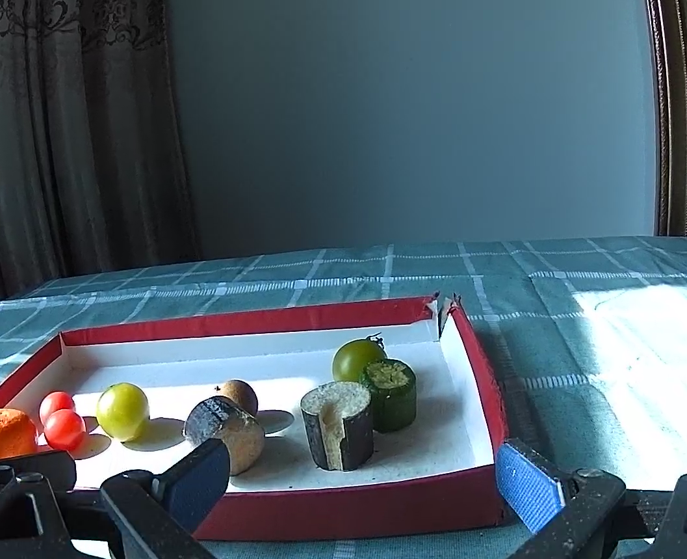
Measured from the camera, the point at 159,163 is 1.31 m away.
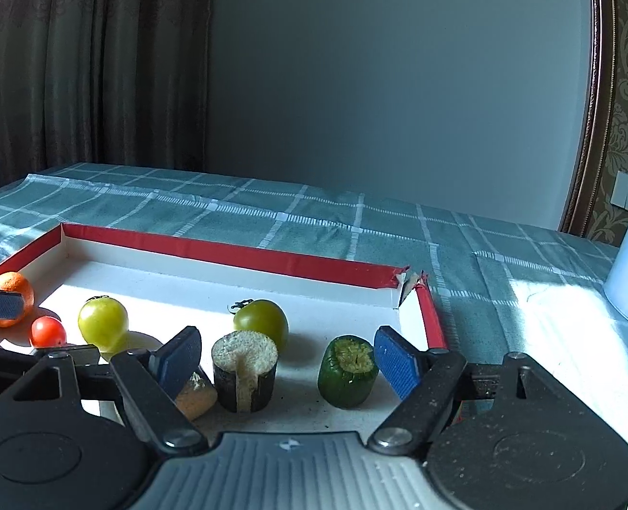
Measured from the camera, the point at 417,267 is 0.36 m away.
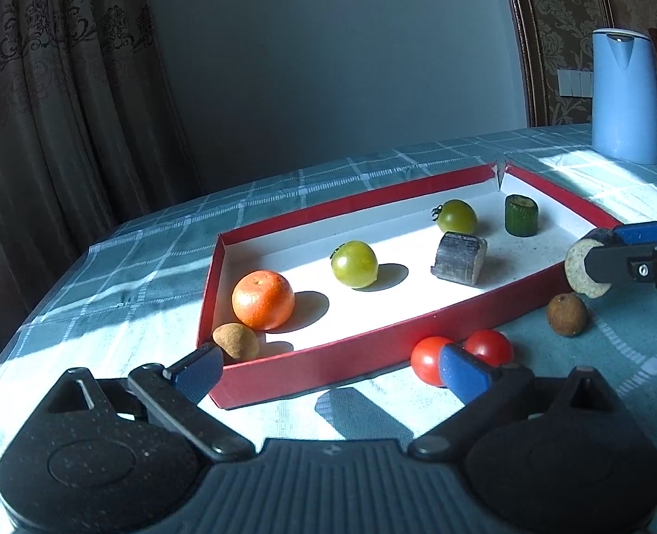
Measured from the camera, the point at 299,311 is 0.25 m away.
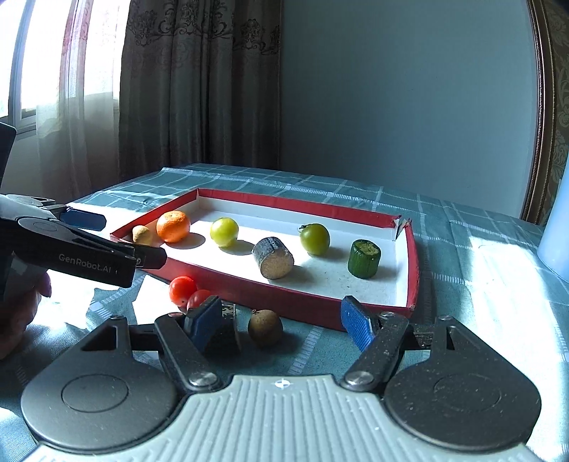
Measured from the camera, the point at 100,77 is 0.66 m away.
